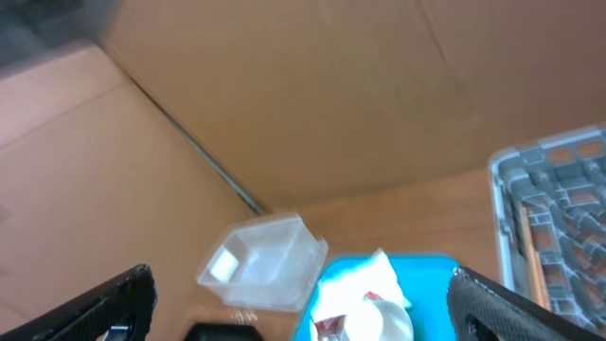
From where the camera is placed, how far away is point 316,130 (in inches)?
30.39

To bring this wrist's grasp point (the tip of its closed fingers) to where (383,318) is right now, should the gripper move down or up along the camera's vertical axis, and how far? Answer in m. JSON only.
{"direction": "down", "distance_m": 0.174}

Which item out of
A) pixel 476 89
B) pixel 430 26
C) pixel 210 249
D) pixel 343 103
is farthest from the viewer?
pixel 210 249

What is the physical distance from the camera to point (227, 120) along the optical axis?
0.892 m

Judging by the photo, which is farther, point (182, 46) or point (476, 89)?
point (182, 46)

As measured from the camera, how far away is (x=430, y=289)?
50.4 centimetres

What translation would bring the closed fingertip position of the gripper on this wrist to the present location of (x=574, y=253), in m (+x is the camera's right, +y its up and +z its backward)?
(0.365, -0.077, -0.310)

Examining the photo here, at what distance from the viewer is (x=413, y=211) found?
2.209ft

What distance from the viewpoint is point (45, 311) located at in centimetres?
73.3

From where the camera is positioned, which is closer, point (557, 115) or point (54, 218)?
point (557, 115)

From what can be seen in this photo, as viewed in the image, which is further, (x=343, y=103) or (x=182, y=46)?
(x=182, y=46)

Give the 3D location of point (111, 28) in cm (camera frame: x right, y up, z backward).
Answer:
(-52.1, 38.6, -83.8)

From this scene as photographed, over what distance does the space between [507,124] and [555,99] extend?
78 millimetres

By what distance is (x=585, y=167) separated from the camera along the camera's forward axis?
17.71 inches

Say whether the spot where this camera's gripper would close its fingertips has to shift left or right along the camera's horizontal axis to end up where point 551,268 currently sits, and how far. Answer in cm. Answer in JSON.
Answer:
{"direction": "right", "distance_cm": 33.6}

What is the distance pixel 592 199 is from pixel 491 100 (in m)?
0.215

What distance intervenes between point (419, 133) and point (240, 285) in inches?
20.77

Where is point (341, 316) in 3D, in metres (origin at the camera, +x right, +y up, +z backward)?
(0.070, -0.252, -0.521)

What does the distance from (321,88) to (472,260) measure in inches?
17.41

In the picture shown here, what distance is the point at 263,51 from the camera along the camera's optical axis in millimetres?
680

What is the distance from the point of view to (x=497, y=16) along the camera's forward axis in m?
0.468

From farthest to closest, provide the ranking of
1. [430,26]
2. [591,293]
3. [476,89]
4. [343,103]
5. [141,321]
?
[343,103]
[476,89]
[430,26]
[591,293]
[141,321]

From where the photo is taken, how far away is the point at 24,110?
2.507ft

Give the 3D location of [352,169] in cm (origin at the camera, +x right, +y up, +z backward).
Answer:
(13.8, 0.0, -81.2)

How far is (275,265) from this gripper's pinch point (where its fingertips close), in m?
0.786

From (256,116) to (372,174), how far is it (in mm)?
345

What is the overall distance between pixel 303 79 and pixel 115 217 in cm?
65.7
